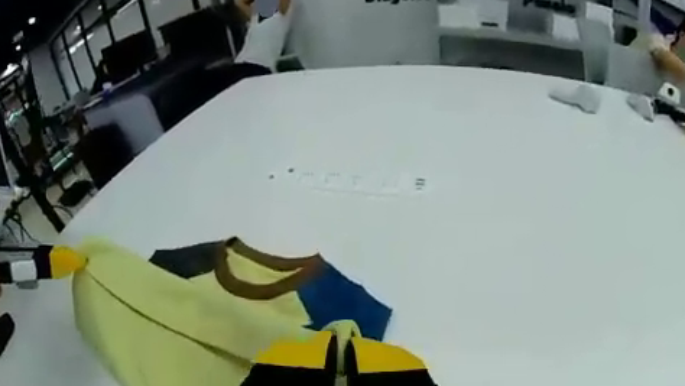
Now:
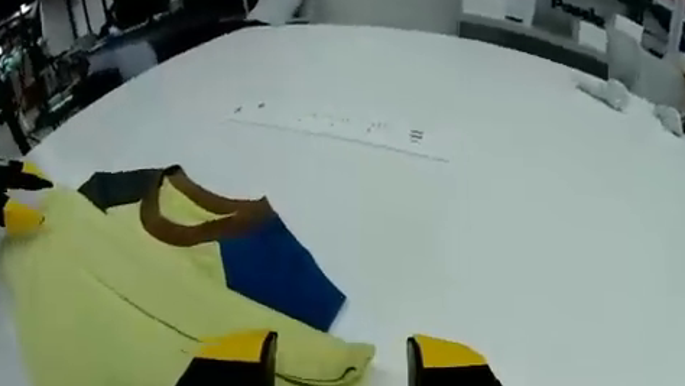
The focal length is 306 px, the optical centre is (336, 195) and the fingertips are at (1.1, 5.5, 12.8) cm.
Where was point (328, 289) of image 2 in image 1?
[380, 309]
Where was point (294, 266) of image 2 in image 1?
[353, 299]
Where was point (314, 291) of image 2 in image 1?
[369, 313]
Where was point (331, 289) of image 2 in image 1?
[382, 309]
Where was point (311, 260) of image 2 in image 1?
[365, 293]
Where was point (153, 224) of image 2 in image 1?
[235, 287]
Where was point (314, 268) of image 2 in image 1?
[368, 297]
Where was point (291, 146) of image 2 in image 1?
[325, 207]
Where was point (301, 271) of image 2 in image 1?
[359, 302]
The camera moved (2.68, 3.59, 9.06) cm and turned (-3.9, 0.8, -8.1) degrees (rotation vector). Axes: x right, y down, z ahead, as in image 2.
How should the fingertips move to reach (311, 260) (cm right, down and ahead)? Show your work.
Match in image 1: (365, 293)
Lens distortion: small
Corrected for the turn = (365, 293) rotated by (3.9, -0.8, 8.1) degrees = (348, 273)
Disparity in x = 348 - 311 = 37 px
Pixels from centre = 348 - 336 = 12 px
Depth = (focal length * move right - pixels from centre * move ahead) / disparity = (306 * 2.68 - 12 * 9.06) / 37 = (820.08 - 108.72) / 37 = 711.36 / 37 = 19.2 cm
Right of the camera = (x - centre x) * depth / focal length = (311 - 336) * 19.2 / 306 = -1.6 cm
Down from the camera = (y - centre y) * depth / focal length = (260 - 195) * 19.2 / 306 = 4.1 cm
Offset = (right, down, depth) - fingertips = (-1.6, 4.1, 19.2) - (1.1, 5.5, 12.8) = (-2.7, -1.4, 6.4) cm
Between the fingers? no
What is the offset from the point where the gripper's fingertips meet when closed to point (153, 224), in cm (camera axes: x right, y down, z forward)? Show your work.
Match in image 1: (235, 287)
Lens distortion: too large to triangulate
Depth by eye ≈ 22.2 cm
Right of the camera ≈ -15.2 cm
Down from the camera ≈ 2.4 cm
Offset = (right, down, depth) - fingertips = (-15.2, 2.4, 22.2) - (1.1, 5.5, 12.8) = (-16.3, -3.1, 9.4) cm
Between the fingers? no
